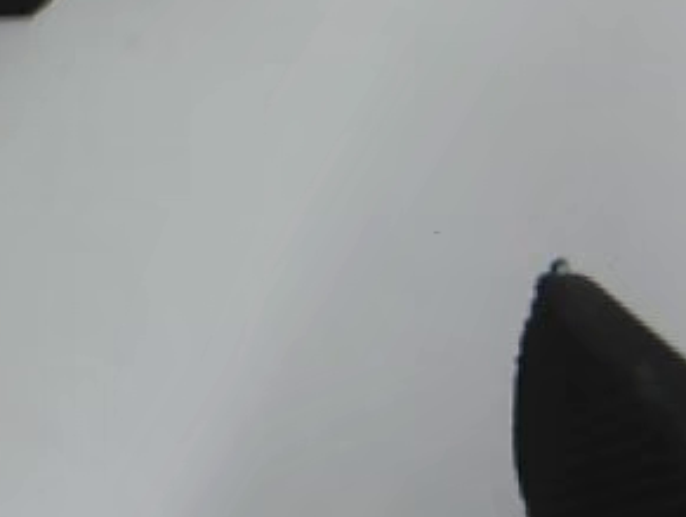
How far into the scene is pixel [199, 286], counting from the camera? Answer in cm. 41.4 centimetres.
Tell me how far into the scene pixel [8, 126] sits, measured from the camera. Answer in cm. 42.7 centimetres.
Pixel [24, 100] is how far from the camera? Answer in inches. 17.0 inches.
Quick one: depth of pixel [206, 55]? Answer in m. 0.445 metres.
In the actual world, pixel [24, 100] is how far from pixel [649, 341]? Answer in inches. 14.3 inches.
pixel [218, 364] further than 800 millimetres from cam No.
